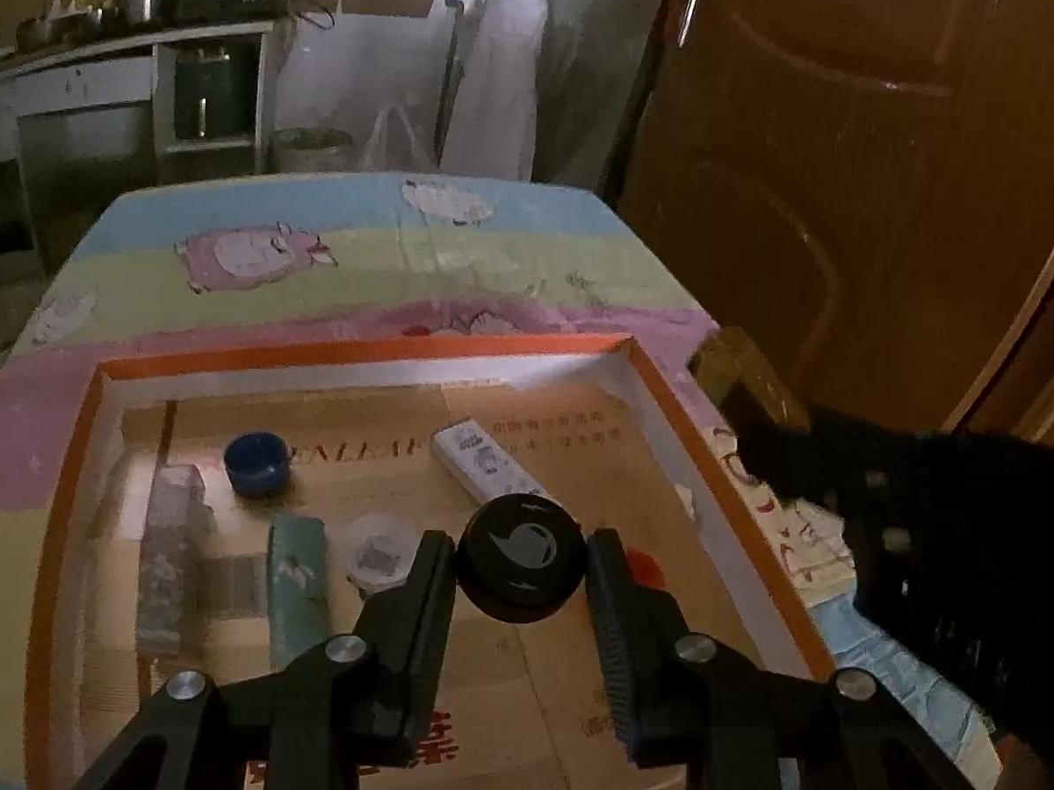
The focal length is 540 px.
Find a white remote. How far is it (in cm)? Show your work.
Pixel: (487, 461)
Edge pixels: (467, 491), (505, 450)
Apparent span = √((505 − 467)² + (491 − 450)²) = 56 px
True span ≈ 2.6 cm
Distance = focal length × true span ÷ apparent span = 540 × 2.6 ÷ 56 = 25.1 cm
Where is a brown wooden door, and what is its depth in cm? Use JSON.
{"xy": [898, 83], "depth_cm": 42.8}
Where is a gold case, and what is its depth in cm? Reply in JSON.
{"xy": [749, 377], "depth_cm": 15.4}
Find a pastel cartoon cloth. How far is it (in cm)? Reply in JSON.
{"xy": [319, 250], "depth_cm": 37.8}
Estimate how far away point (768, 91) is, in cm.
64.3
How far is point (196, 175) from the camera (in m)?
1.306
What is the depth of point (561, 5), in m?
1.518
